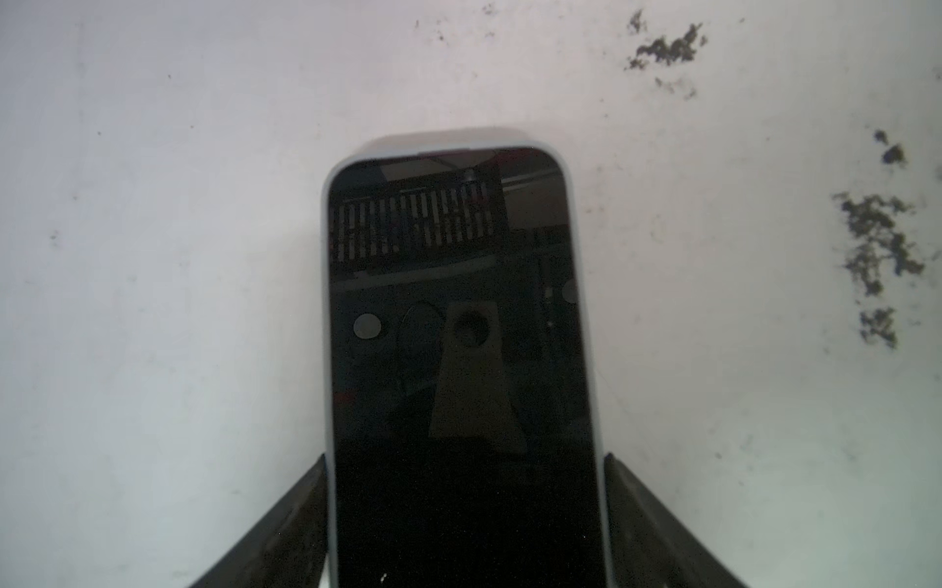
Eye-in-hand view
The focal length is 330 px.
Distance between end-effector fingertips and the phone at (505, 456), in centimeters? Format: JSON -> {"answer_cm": 1.7}
